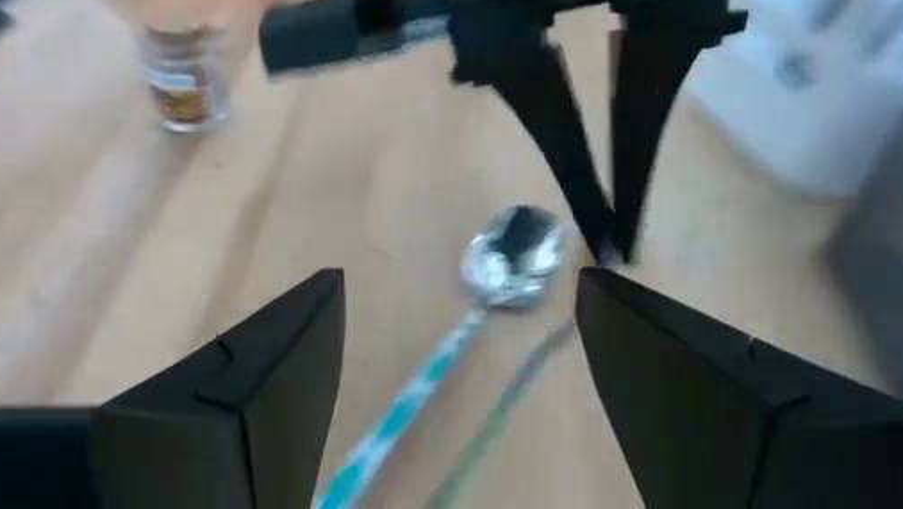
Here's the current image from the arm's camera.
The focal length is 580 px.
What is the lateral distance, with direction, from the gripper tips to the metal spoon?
Probably 3.7 cm to the right.
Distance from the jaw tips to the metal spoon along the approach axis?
13.1 cm in the pointing direction.
